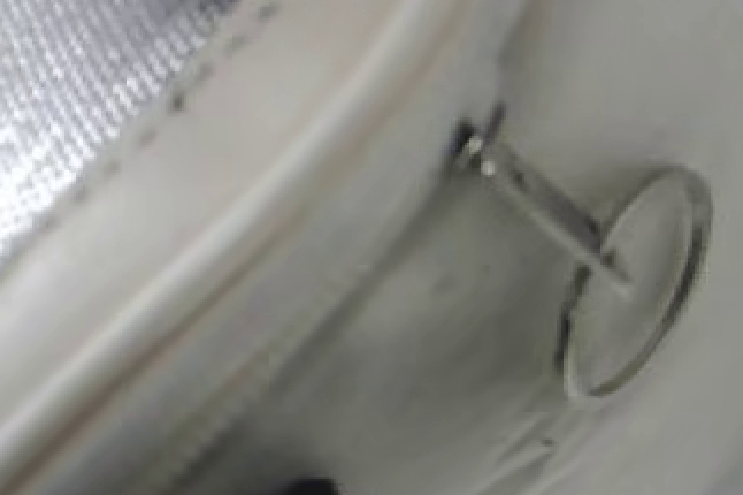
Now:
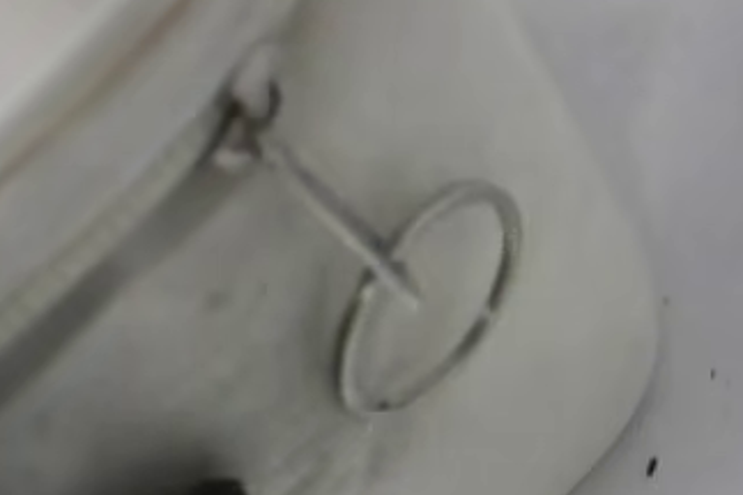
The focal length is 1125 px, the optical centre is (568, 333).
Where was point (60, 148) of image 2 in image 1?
[315, 211]
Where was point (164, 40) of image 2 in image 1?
[404, 103]
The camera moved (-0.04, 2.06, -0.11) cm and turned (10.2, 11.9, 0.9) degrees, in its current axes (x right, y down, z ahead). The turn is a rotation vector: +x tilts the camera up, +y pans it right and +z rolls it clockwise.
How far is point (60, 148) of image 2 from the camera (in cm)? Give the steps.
Match in image 1: (315, 211)
Lens distortion: small
Without the rotation = (315, 211) rotated by (-10.2, -11.9, -0.9) degrees = (54, 417)
Shift in y = 417 - 148 = 269 px
Pixels from centre = 417 - 333 = 84 px
Depth = (focal length · move down - pixels from centre · move ahead) / shift = (1125 · 2.06 - 84 · (-0.11)) / 269 = (2317.5 - (-9.24)) / 269 = 2326.74 / 269 = 8.6 cm
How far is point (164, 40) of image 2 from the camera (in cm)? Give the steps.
Match in image 1: (404, 103)
Lens distortion: small
Without the rotation = (404, 103) rotated by (-10.2, -11.9, -0.9) degrees = (158, 305)
Shift in y = 305 - 40 = 265 px
Pixels from centre = 305 - 333 = -28 px
Depth = (focal length · move down - pixels from centre · move ahead) / shift = (1125 · 2.06 - (-28) · (-0.11)) / 265 = (2317.5 - 3.08) / 265 = 2314.42 / 265 = 8.7 cm
